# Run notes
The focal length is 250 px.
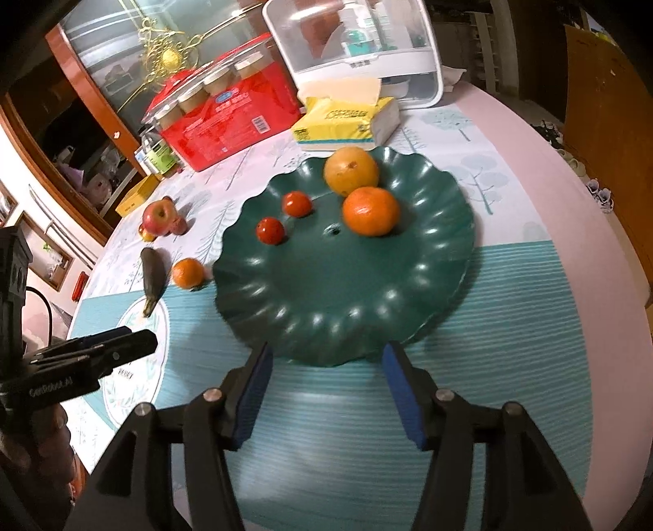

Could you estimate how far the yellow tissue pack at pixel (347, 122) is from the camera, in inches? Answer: 10.7 in
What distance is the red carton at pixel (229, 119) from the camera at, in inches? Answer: 15.6 in
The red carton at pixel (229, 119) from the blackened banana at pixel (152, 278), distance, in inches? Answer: 13.5 in
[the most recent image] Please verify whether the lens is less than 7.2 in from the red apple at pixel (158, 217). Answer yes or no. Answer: no
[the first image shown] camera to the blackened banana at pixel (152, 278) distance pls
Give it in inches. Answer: 11.4 in
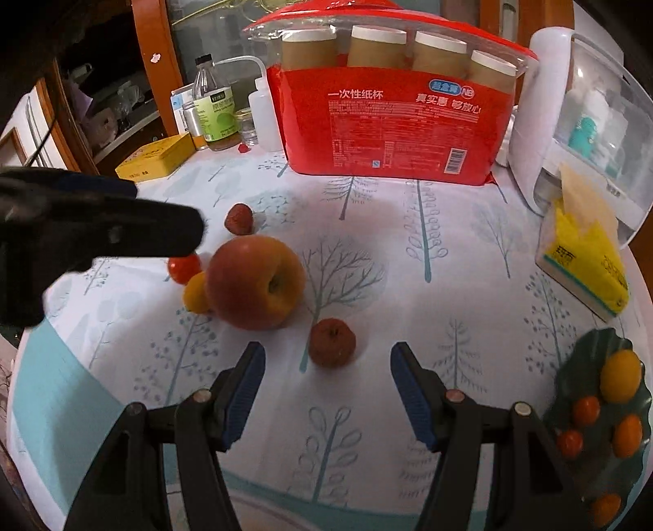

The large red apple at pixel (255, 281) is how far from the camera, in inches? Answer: 5.8 in
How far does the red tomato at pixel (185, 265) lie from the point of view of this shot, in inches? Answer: 8.0 in
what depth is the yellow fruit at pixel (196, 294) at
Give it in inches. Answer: 7.1 in
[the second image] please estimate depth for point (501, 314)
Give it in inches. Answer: 7.0 in
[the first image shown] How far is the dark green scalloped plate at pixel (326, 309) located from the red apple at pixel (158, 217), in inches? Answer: 14.2 in
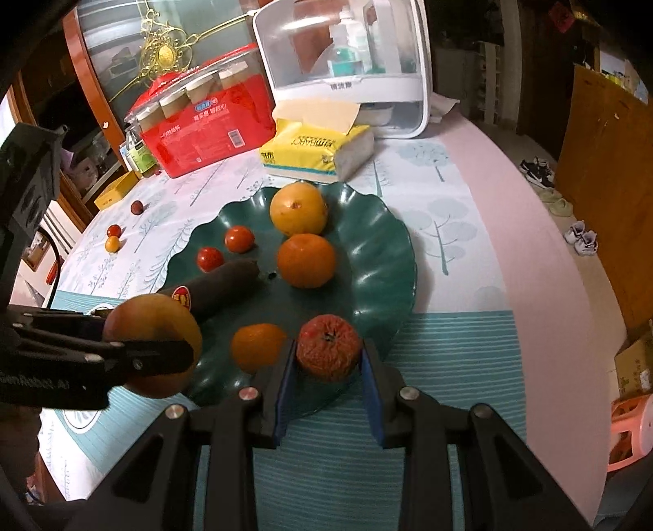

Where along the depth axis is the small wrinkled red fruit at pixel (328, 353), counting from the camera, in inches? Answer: 4.1 in
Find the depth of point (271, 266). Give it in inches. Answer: 8.9 in
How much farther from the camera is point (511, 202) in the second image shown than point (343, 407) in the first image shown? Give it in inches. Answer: 4.3 in
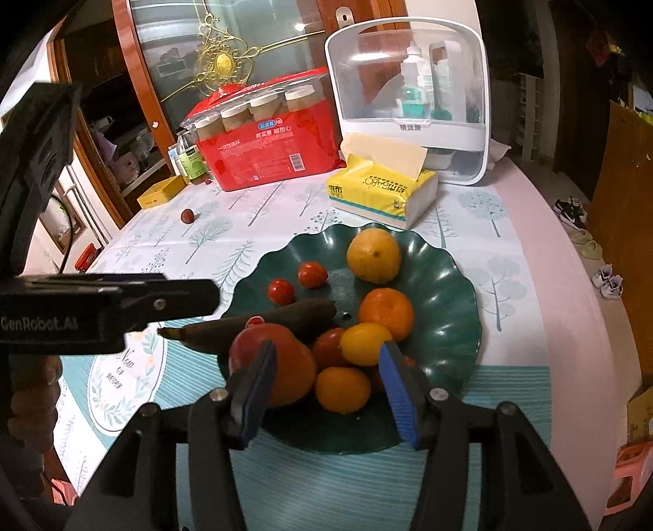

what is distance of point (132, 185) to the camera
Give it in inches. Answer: 45.5 in
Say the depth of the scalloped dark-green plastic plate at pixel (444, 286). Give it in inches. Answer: 8.7 in
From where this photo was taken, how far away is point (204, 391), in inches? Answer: 8.4 in
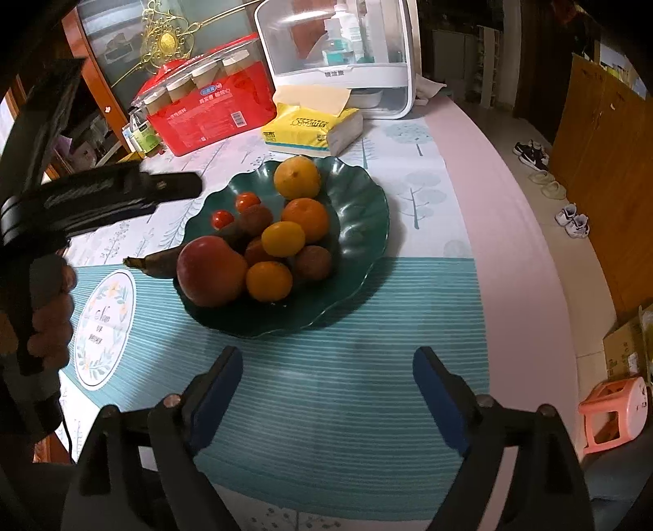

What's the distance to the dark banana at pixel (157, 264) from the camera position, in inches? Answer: 8.3 in
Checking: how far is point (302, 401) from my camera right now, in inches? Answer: 7.1 in
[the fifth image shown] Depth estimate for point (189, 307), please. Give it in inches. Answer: 8.3 in
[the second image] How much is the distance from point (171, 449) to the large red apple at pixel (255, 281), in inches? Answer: 5.9 in
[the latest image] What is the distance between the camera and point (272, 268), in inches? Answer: 7.9 in
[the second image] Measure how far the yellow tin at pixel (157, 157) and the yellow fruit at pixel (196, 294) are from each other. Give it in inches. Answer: 13.9 in
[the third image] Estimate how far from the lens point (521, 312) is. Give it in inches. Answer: 6.2 in
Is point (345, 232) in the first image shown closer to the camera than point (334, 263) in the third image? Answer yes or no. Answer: no
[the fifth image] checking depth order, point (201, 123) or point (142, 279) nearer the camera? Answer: point (142, 279)
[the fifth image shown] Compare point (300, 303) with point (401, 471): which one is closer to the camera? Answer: point (401, 471)
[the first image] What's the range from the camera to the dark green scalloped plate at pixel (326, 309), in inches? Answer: 7.5 in
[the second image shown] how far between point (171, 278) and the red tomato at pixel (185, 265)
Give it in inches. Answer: 1.6 in
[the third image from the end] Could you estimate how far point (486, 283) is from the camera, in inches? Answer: 7.1 in
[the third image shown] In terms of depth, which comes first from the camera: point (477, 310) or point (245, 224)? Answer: point (477, 310)
